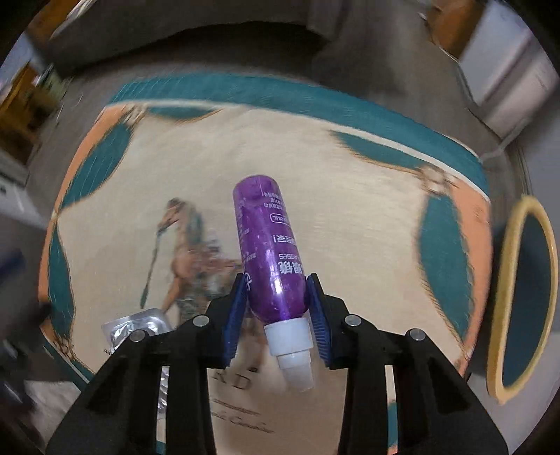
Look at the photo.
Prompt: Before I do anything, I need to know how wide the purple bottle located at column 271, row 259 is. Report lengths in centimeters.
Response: 2.8 cm, roughly.

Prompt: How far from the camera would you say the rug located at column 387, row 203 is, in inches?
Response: I'd estimate 6.1 in.

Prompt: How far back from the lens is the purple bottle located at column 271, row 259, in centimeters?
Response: That's 10.0 cm.

